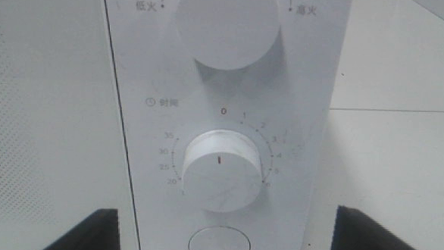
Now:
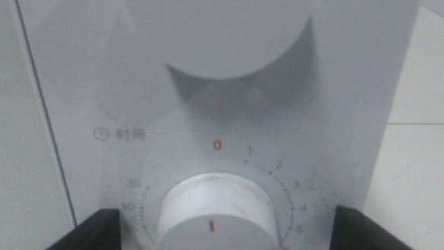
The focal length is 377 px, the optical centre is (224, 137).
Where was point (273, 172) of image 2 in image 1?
[259, 130]
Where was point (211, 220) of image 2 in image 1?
[218, 156]
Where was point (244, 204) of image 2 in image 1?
[239, 148]
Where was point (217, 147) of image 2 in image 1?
[223, 112]
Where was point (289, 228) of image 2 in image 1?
[270, 169]
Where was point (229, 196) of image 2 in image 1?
[230, 143]
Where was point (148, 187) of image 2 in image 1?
[177, 138]
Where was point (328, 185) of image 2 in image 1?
[295, 140]
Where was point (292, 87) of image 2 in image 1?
[271, 75]
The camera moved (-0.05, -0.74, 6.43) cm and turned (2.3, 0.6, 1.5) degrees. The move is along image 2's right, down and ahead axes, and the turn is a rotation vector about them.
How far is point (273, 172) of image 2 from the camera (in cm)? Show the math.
In image 1: (259, 130)
Lens distortion: small
Without the rotation = (259, 130) rotated by (-2.3, -0.6, -1.5) degrees = (255, 144)
Disparity in y = 144 - 172 = -28 px
Pixels from centre = 144 - 137 = 7 px
Depth = (focal length * move down - pixels from centre * move ahead) / disparity = (377 * (-0.74) - 7 * 6.43) / (-28) = (-278.98 - 45.01) / (-28) = -323.99 / (-28) = 11.6 cm
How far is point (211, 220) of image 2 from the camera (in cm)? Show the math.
In image 1: (218, 156)
Lens distortion: small
Without the rotation = (218, 156) rotated by (-2.3, -0.6, -1.5) degrees = (215, 171)
Disparity in y = 171 - 220 = -49 px
Pixels from centre = 171 - 137 = 34 px
Depth = (focal length * move down - pixels from centre * move ahead) / disparity = (377 * (-0.74) - 34 * 6.43) / (-49) = (-278.98 - 218.62) / (-49) = -497.6 / (-49) = 10.2 cm
